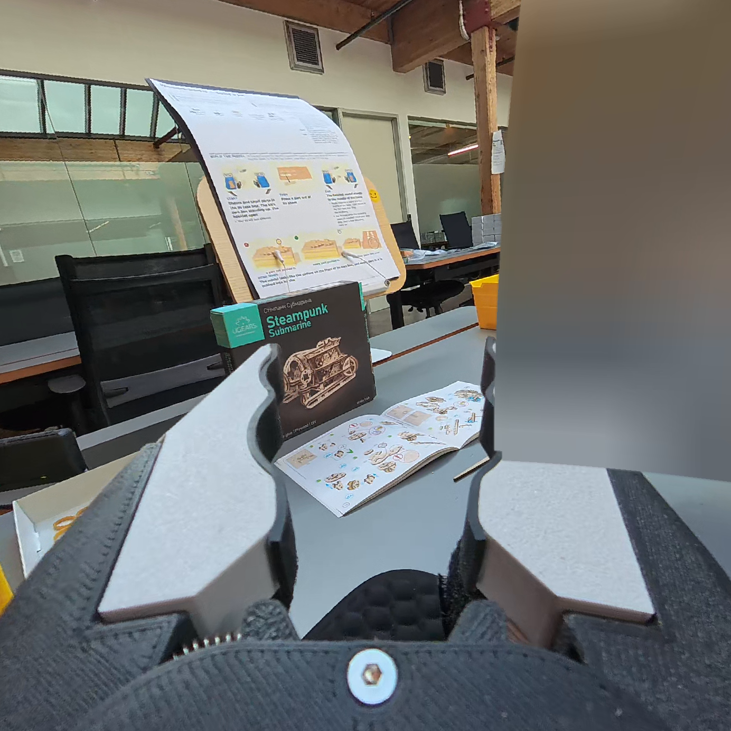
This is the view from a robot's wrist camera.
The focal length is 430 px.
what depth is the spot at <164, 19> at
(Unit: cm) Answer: 380.3 cm
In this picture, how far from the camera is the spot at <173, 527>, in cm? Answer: 7.3 cm
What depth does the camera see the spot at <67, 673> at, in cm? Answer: 5.5 cm
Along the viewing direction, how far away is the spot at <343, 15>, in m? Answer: 4.832 m
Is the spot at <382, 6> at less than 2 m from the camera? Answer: no
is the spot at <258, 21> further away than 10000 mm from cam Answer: no
